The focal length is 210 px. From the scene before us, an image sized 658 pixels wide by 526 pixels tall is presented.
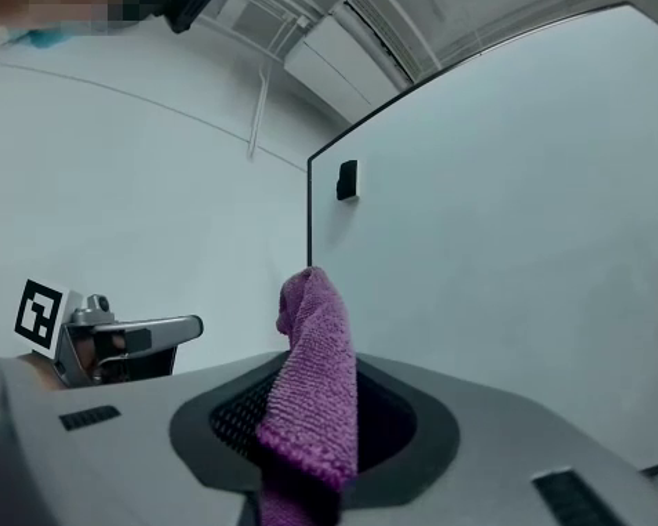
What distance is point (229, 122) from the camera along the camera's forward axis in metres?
0.983

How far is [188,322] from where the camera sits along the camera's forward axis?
187 mm

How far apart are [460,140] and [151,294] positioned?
1.008m

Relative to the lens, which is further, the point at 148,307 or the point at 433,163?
the point at 148,307

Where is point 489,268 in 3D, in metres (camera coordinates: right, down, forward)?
(0.258, 0.011, 0.289)

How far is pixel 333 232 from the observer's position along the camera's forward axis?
0.553 m

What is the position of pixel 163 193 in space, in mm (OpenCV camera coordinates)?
(-683, -279, 689)

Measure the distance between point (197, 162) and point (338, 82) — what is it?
124.9 cm

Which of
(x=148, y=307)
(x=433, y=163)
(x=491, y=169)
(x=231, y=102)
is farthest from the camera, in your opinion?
(x=231, y=102)

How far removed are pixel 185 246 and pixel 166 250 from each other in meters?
0.079

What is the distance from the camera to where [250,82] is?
1.160 metres

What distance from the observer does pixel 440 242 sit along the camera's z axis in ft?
1.159

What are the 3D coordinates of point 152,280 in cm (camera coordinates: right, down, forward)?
(-63.8, 7.2, 61.3)

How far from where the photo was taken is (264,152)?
1.128m

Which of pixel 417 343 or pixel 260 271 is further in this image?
pixel 260 271

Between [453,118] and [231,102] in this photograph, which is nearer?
[453,118]

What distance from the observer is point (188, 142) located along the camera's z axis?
794mm

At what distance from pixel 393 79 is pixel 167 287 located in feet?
6.728

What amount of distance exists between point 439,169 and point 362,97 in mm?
1576

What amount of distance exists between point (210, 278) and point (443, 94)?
977 millimetres

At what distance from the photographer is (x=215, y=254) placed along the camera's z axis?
0.814 metres

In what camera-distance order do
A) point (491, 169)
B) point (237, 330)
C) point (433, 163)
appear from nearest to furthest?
1. point (491, 169)
2. point (433, 163)
3. point (237, 330)

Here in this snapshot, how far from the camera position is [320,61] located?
1112 mm
